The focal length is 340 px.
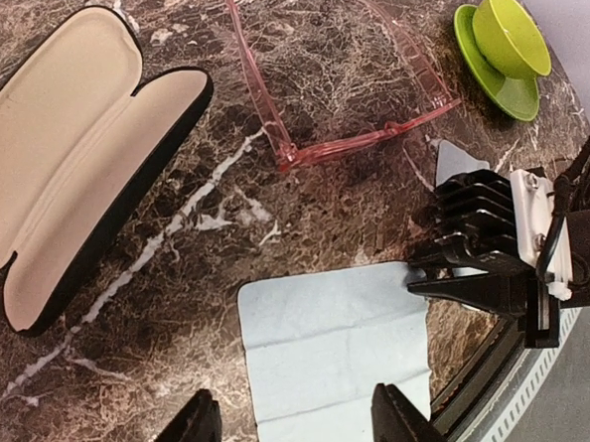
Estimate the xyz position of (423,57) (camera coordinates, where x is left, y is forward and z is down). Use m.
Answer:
(-0.120, 0.278, -0.152)

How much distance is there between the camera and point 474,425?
23.7cm

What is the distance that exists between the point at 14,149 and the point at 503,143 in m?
0.401

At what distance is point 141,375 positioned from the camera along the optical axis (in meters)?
0.162

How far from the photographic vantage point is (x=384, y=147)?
0.242 metres

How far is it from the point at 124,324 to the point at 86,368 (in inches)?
1.39

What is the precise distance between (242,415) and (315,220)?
12.8 centimetres

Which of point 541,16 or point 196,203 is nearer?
point 196,203

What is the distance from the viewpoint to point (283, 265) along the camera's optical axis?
0.201 m

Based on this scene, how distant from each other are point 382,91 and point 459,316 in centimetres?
19.0

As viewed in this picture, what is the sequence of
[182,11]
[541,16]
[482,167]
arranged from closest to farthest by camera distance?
[182,11]
[482,167]
[541,16]

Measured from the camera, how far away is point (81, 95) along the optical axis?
0.496 feet

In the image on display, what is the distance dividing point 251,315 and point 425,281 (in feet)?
0.385

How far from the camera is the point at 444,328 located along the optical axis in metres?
0.240

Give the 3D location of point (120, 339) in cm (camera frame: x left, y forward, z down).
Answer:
(9.5, 16.1, 6.4)

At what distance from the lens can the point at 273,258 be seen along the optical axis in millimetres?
200

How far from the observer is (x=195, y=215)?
0.187m

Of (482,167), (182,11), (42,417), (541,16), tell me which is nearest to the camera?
(42,417)

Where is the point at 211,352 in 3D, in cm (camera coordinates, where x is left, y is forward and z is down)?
(4.7, 17.8, 7.4)

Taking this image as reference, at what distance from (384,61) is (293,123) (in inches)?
4.37

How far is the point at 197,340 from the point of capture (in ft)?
0.580

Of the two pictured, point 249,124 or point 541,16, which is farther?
point 541,16

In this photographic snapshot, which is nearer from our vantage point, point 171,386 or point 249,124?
point 171,386
